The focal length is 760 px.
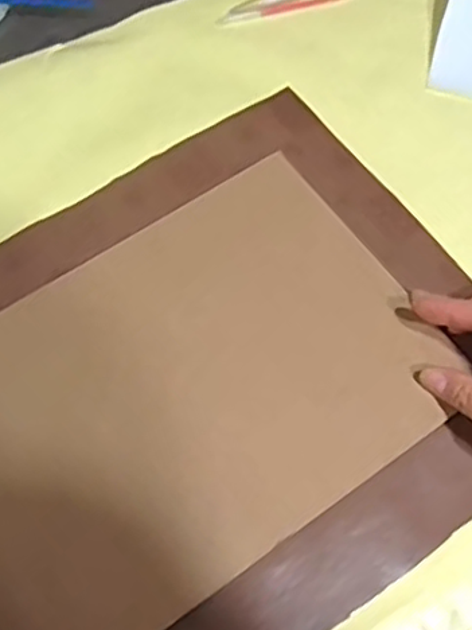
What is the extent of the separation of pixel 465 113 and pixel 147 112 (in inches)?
8.84

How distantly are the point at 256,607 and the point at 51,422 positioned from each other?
0.151m

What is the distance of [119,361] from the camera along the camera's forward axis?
0.445 metres

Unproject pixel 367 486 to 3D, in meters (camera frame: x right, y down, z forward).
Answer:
(0.074, 0.096, 0.423)

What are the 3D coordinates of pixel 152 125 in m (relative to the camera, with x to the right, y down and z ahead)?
(-0.058, -0.132, 0.532)

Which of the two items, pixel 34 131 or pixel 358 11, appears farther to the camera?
pixel 358 11

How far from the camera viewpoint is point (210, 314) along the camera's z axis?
467 millimetres

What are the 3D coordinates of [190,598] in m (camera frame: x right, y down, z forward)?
(-0.024, 0.151, 0.398)

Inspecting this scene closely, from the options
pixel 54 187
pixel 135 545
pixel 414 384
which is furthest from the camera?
pixel 54 187

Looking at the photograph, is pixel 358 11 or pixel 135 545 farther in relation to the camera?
pixel 358 11

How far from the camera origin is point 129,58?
55.3 cm

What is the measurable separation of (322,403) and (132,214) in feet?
0.583

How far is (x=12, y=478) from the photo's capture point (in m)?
0.405

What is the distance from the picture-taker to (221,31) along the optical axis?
0.569 metres

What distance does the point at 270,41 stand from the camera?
565mm

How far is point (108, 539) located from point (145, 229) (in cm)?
20.0

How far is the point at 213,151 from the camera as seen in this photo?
52.8cm

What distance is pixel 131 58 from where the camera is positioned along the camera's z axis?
553mm

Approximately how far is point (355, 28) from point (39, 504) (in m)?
0.404

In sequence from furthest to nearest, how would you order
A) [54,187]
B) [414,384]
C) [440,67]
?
1. [440,67]
2. [54,187]
3. [414,384]

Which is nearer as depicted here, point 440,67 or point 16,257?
point 16,257

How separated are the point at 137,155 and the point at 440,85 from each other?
222 millimetres

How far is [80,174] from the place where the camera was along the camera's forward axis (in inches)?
20.10
